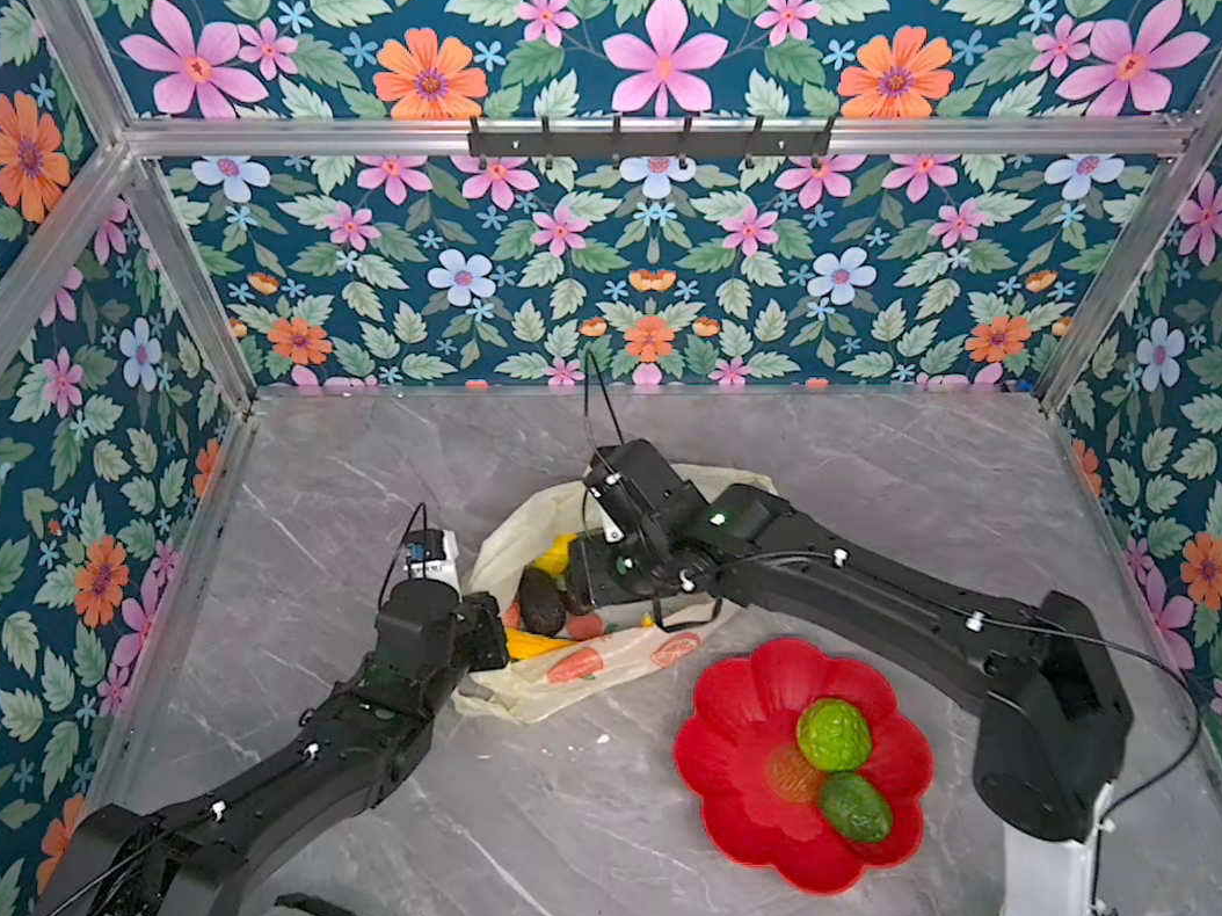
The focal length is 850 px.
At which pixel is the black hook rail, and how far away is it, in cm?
(618, 143), 93.9 cm
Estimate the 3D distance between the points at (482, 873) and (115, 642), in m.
0.513
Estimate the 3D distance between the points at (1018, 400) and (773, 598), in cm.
81.9
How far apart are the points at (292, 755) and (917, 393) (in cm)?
100.5
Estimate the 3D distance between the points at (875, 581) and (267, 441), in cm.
90.7
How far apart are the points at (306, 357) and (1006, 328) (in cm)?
99.5
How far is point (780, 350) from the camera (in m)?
1.219
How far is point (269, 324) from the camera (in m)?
1.180
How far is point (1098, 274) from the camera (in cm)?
111.3
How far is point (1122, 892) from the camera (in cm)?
81.8
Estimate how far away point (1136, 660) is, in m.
0.965
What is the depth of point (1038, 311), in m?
1.166
